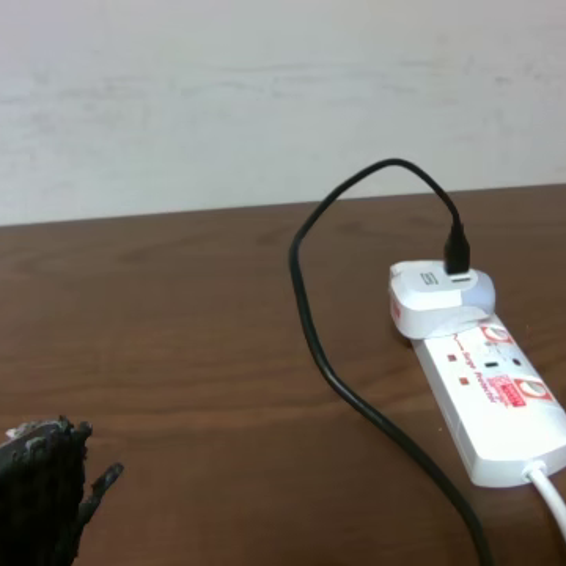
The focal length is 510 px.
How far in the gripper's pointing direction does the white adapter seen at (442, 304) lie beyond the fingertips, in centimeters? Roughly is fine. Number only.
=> 23
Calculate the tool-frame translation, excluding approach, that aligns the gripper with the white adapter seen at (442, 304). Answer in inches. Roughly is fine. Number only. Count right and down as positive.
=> 3, 3
